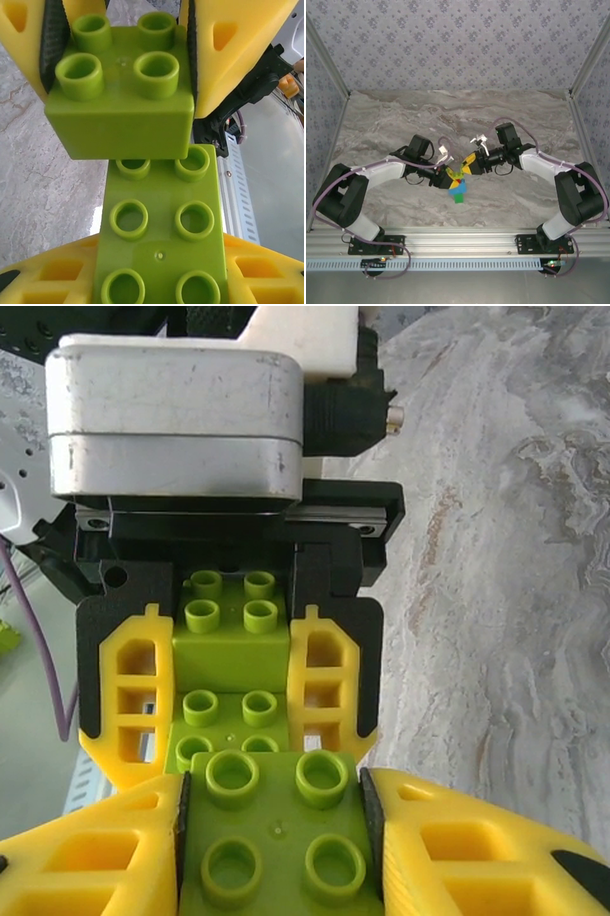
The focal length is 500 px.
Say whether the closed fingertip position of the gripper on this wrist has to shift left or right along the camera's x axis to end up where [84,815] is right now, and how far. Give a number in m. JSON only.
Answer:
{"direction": "left", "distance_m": 0.028}

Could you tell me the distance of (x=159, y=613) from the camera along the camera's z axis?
13.1 cm

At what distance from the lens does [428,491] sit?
373mm

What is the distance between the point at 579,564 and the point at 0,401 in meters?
0.648

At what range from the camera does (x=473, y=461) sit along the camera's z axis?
0.365 m

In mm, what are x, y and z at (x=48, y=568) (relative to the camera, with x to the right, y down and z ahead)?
(-211, -35, 393)

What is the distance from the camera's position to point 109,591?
130mm

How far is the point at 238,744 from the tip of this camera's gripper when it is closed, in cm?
3.6

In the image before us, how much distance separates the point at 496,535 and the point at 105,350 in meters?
0.282

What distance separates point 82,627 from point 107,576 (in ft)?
0.050

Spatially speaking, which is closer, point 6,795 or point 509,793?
point 509,793

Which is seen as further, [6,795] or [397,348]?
[397,348]

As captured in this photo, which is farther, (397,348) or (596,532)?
(397,348)

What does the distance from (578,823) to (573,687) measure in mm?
60

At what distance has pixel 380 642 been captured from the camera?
14.1 cm

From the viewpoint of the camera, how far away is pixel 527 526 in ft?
0.997

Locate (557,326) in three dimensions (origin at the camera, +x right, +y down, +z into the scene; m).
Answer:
(0.199, -0.225, 0.404)

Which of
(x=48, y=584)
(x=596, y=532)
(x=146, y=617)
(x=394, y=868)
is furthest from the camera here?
(x=48, y=584)

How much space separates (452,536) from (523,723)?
0.139 m

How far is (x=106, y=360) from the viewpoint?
0.072m

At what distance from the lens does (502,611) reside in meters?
0.278

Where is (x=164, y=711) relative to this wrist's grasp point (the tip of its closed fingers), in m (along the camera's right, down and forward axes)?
(-0.032, -0.008, 0.038)

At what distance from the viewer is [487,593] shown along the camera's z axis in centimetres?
29.1

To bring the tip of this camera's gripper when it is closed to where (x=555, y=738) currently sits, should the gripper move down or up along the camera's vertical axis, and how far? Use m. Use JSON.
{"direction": "down", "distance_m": 0.021}

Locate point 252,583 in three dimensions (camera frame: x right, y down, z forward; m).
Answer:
(-0.016, -0.008, 0.144)

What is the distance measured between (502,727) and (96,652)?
0.191m

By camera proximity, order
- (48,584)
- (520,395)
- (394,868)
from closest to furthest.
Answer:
(394,868), (520,395), (48,584)
